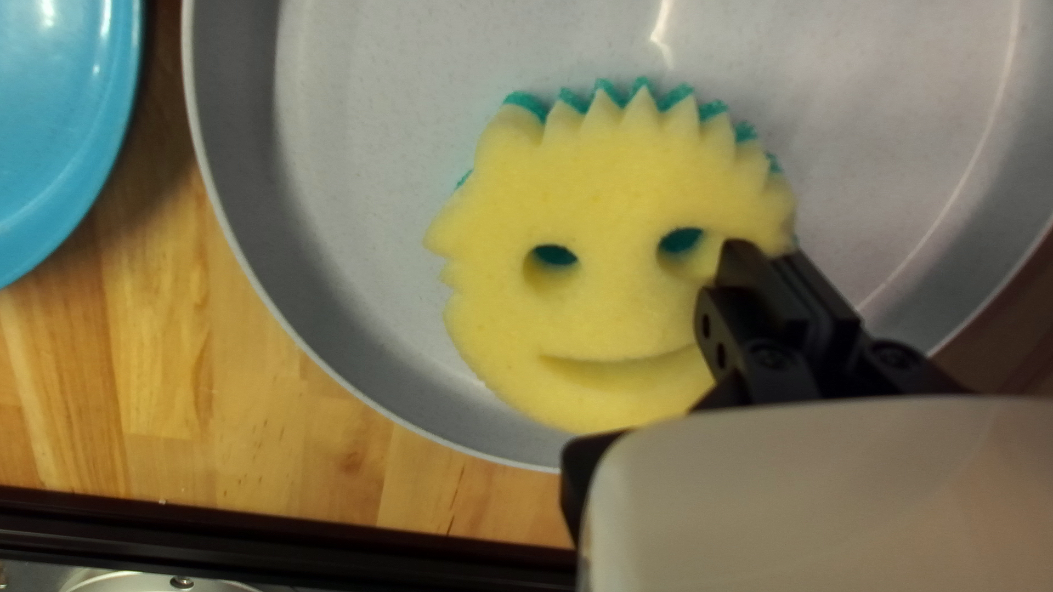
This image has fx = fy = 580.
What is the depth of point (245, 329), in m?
0.213
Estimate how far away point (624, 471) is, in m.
0.073
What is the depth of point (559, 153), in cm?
14.2
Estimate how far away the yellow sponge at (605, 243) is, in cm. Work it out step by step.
Actual size ≈ 9.9 cm
Endpoints: (510, 404), (694, 96)
Size in pixels = √((694 - 510)² + (404 - 96)²) = 359 px
Distance from the camera = focal length · actual size / size in pixels = 580 · 9.9 / 359 = 16.0 cm
